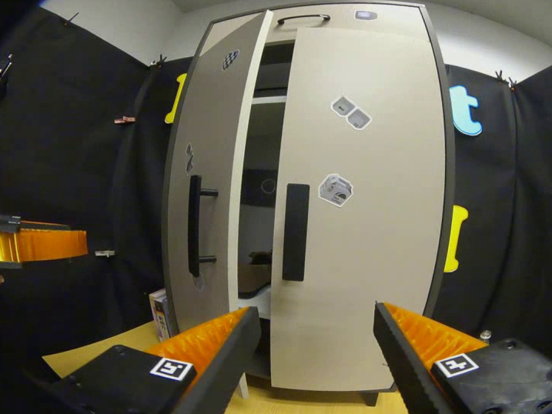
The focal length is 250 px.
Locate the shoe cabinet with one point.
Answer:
(356, 12)

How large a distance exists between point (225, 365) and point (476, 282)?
4.025ft

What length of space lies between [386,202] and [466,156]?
87.3 cm

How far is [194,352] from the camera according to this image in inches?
3.57

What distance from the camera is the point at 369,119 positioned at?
33.2cm

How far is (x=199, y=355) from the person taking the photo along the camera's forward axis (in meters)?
0.088

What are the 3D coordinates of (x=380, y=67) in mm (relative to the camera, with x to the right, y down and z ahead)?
(168, -271, 324)

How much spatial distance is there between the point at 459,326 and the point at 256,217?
1.149 metres

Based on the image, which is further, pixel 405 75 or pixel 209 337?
pixel 405 75

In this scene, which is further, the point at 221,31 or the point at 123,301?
the point at 123,301

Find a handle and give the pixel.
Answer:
(296, 232)

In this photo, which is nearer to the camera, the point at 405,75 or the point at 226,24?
the point at 405,75

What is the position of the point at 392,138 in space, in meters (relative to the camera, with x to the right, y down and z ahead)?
(0.172, -0.118, 0.324)

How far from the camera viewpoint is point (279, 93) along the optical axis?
73.9 cm

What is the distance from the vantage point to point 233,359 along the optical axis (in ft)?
0.316

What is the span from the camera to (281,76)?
0.630 m

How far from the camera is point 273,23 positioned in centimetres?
44.7

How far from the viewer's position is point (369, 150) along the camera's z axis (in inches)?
13.11

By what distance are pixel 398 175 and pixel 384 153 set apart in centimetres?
4.3
